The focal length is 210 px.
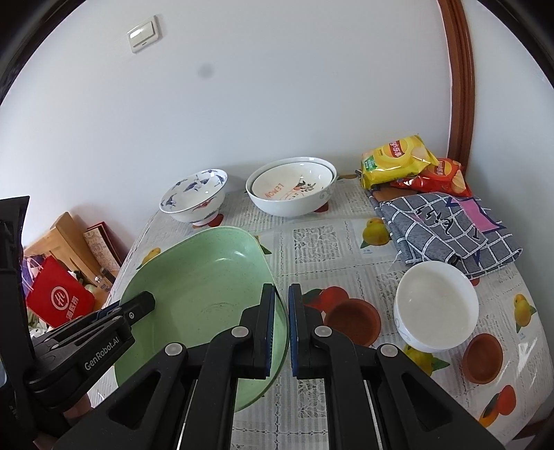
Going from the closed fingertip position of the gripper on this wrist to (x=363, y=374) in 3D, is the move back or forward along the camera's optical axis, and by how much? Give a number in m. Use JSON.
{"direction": "back", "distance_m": 0.069}

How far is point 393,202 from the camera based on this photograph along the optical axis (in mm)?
349

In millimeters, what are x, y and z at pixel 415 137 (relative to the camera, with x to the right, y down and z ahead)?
(304, -224, 378)

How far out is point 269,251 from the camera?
0.383m

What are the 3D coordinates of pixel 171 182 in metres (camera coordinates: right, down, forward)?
(-0.329, -0.159, 0.564)

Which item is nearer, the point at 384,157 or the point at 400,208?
the point at 400,208

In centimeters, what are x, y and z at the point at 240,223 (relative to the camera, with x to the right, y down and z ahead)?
(-9.0, -2.8, 46.6)

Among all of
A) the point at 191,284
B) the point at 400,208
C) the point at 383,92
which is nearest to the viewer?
the point at 191,284

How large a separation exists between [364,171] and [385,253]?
0.649 ft

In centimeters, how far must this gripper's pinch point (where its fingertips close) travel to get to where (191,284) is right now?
9.2

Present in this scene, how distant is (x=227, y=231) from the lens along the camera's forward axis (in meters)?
0.166

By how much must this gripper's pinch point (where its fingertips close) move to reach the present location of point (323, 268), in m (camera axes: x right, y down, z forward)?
(0.066, 0.015, 0.208)

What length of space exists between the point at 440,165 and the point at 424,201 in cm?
15.3

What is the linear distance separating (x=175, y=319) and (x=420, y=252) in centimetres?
32.0

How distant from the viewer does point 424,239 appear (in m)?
0.262

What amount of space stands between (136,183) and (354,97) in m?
0.681

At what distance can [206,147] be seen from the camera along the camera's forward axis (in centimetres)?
50.5

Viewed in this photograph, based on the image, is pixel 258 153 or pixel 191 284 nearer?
pixel 191 284

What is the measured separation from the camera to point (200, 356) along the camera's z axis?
0.065 metres

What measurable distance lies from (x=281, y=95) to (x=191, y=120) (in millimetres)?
236

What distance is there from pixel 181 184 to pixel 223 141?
160 millimetres

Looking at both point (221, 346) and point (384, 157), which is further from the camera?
point (384, 157)

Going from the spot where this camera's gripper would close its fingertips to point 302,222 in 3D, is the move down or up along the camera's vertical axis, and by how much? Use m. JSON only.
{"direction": "up", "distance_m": 0.064}

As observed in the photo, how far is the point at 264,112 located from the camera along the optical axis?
456mm

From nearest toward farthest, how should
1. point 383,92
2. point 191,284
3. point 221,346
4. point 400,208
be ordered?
point 221,346 < point 191,284 < point 400,208 < point 383,92

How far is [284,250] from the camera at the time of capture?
1.251ft

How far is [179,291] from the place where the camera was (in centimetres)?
17.3
